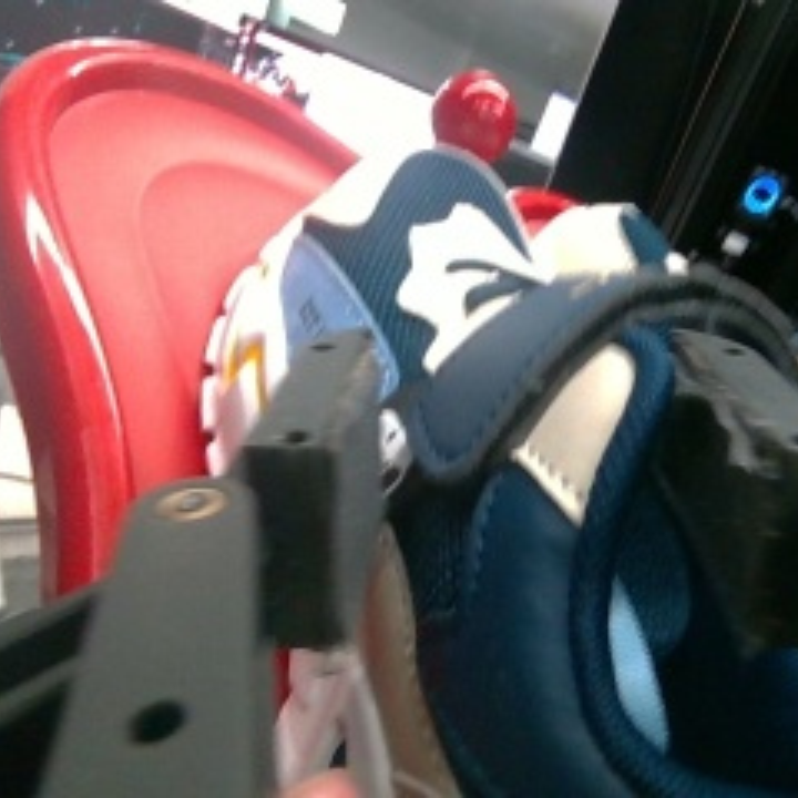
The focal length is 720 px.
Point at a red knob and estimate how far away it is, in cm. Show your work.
Pixel: (473, 108)
Edges: (434, 96), (515, 127)
Size in pixels = √((515 - 434)² + (127 - 96)²) = 87 px
Actual size ≈ 3.2 cm
Distance from the camera = focal length × actual size / size in pixels = 720 × 3.2 / 87 = 26.5 cm
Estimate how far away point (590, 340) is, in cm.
10.0
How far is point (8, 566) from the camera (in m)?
1.468
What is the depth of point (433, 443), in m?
0.102
